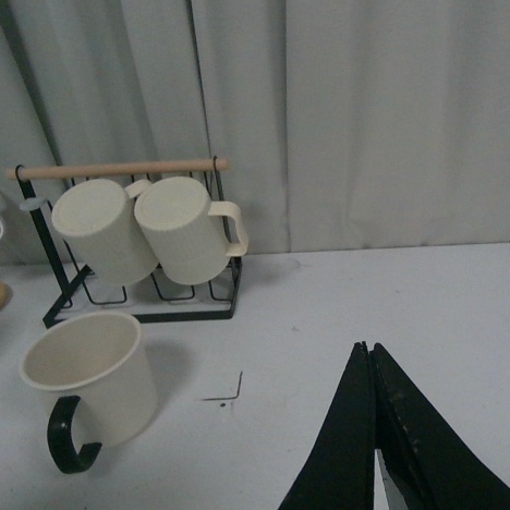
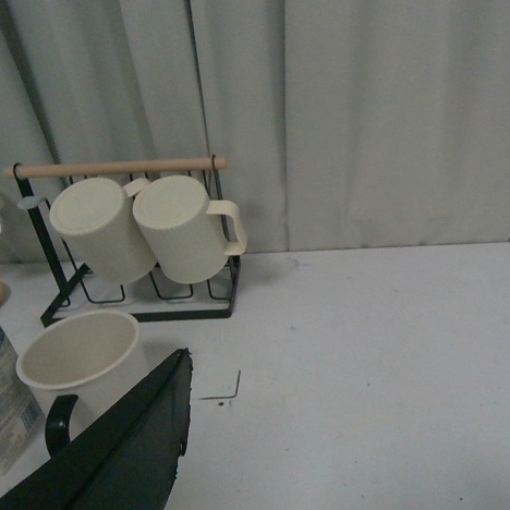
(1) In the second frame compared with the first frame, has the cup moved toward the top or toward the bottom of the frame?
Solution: toward the top
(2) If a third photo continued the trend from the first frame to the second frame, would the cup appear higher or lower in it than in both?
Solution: higher
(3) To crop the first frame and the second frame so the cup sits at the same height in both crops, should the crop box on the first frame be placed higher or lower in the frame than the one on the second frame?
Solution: lower
